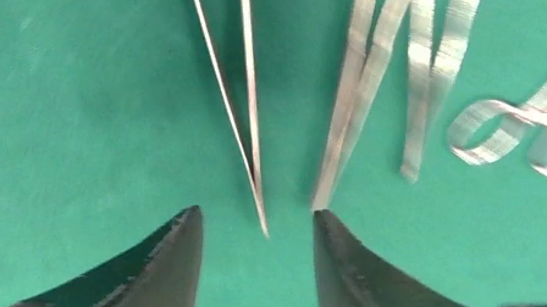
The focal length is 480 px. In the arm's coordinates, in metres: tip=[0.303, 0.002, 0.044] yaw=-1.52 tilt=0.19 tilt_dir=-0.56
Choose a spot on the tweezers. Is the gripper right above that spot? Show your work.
Tweezers: pixel (252, 162)
Going straight down, the gripper lands at: (253, 146)
Offset right in the image ≈ 0.000 m
Offset up in the image ≈ -0.008 m
Image right, in the arm's axes = (cos(yaw), sin(yaw)) = (cos(-1.52), sin(-1.52)) = (0.051, -0.999)
Image up, in the arm's axes = (-sin(yaw), cos(yaw)) = (0.999, 0.051)
Move = offset right * image right + offset up * image up = 0.000 * (0.051, -0.999) + (-0.008) * (0.999, 0.051) = (-0.008, 0.000) m
Goal = tip + move = (0.303, 0.002) + (-0.008, 0.000) = (0.295, 0.002) m
Length of the move = sqrt((-0.008)^2 + 0.000^2) = 0.008 m
Lined up (within 0.02 m)? 0.008 < 0.02, so yes
